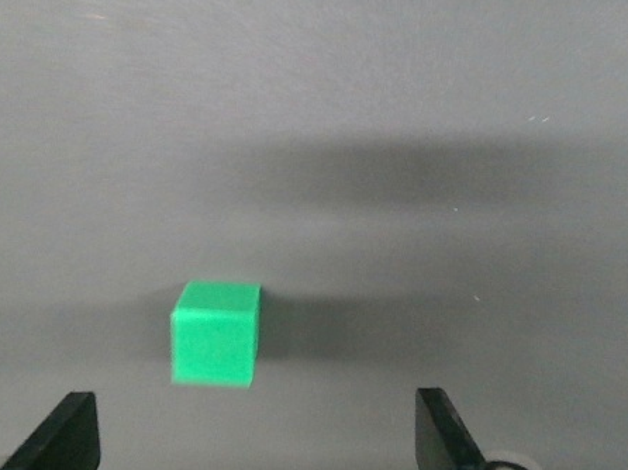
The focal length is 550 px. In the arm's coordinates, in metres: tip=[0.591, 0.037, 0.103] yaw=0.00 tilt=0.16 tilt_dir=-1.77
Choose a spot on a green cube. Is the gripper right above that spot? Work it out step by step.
Green cube: pixel (217, 335)
Going straight down, the gripper lands at: (278, 296)
Gap right in the image ≈ -0.024 m
Gap up in the image ≈ -0.003 m
Image right, in the arm's axes = (cos(yaw), sin(yaw)) = (cos(0.00), sin(0.00)) = (1.000, 0.000)
Image up, in the arm's axes = (-sin(yaw), cos(yaw)) = (0.000, 1.000)
Move = gap right × image right + gap up × image up = -0.024 × (1.000, 0.000) + (-0.003) × (0.000, 1.000) = (-0.024, -0.003) m
Goal = tip + move = (0.591, 0.037) + (-0.024, -0.003) = (0.567, 0.034) m
Length of the move = √((-0.024)² + (-0.003)²) = 0.024 m
Lined up (within 0.02 m)? 0.024 ≥ 0.02, so no
